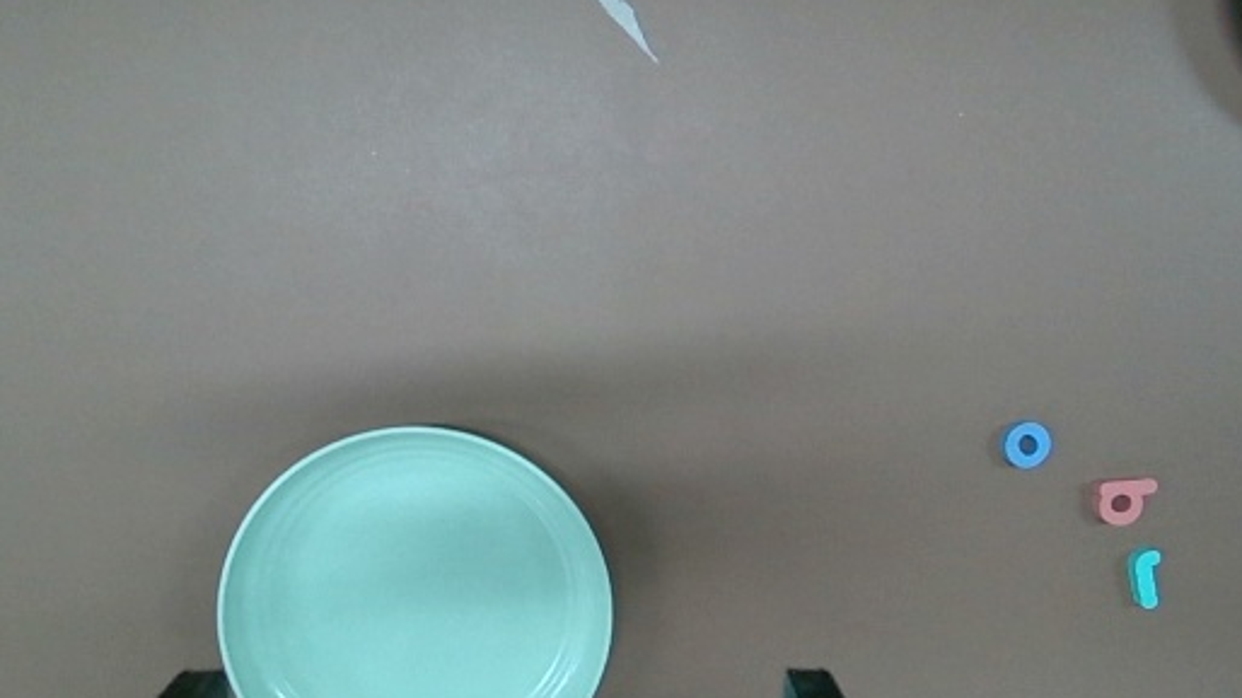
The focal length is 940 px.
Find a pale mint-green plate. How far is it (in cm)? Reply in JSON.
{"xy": [419, 609], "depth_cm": 49.3}
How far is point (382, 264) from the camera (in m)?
0.479
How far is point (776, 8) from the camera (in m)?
0.475
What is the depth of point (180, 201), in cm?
47.2
